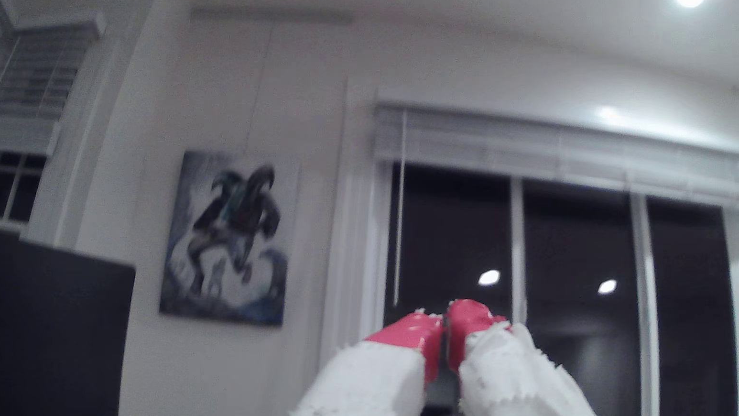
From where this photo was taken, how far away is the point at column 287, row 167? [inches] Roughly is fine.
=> 74 in
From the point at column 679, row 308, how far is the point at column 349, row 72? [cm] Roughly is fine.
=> 142 cm
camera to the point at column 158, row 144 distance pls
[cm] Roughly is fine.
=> 190 cm
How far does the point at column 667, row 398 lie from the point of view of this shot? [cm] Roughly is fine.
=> 165 cm
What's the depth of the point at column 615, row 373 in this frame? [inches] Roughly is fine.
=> 67 in
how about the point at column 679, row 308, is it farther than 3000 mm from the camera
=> no
